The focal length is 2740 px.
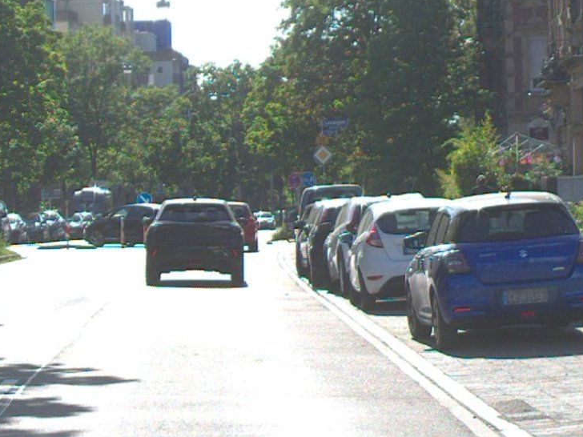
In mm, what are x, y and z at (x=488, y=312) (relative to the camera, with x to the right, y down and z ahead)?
(1928, 915, 26967)

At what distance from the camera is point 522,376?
925 inches

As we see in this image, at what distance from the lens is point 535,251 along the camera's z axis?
88.8ft

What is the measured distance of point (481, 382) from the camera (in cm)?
2302

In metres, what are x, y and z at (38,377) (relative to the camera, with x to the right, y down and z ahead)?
(-2.13, 1.33, 22.97)

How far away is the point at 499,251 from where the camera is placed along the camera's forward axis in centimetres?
2709

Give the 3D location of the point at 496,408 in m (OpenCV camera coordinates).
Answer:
(1.51, 1.39, 20.18)

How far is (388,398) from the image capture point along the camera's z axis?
21.2 metres

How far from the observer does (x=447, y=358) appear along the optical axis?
26058mm

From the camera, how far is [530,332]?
2951 centimetres

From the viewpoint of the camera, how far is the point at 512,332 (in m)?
29.6

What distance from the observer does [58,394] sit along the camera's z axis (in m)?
21.1
